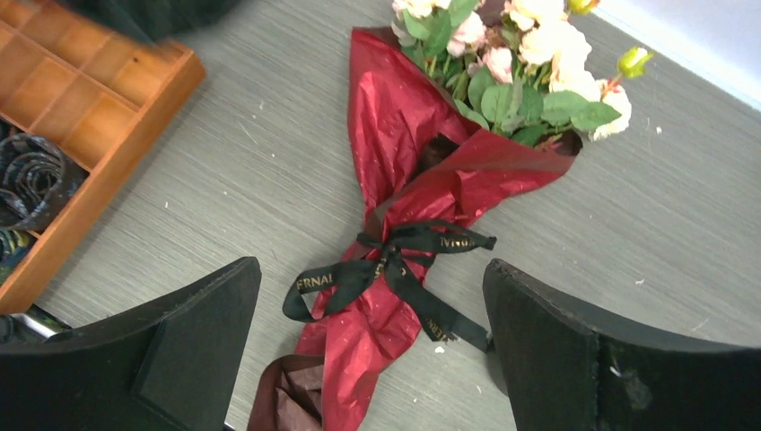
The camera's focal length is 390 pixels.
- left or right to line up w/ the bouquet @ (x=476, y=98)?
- I'm going with right.
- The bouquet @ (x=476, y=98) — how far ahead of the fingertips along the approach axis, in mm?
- 321 millimetres ahead.
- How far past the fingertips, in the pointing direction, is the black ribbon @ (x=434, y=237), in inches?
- The black ribbon @ (x=434, y=237) is 7.0 inches ahead.
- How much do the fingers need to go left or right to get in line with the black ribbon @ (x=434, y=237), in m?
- Looks like 0.068 metres right.
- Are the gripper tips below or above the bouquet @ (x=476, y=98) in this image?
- In the image, the gripper tips are below the bouquet @ (x=476, y=98).
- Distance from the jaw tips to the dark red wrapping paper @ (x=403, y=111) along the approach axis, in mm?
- Still 274 millimetres.
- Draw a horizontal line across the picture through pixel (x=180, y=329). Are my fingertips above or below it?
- The fingertips appear above pixel (x=180, y=329) in the picture.
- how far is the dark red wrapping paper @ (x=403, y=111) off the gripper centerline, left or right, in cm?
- 3.3 centimetres right.
